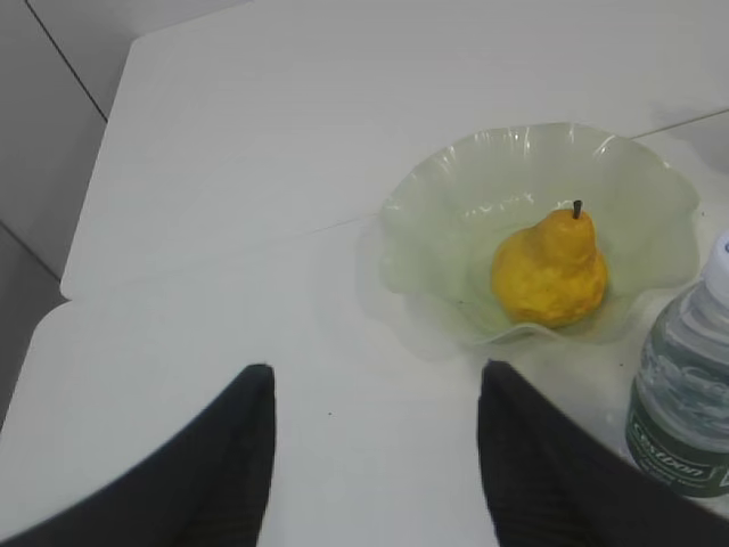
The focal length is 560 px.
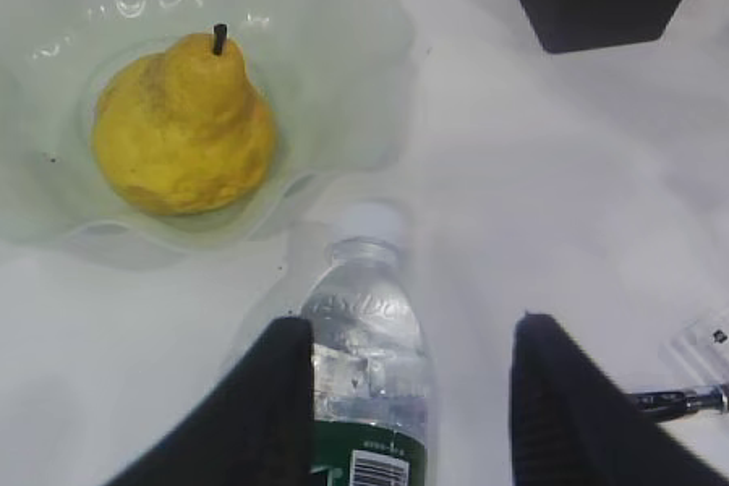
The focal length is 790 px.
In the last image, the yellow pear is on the left.
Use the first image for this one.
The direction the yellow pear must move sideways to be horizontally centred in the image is left.
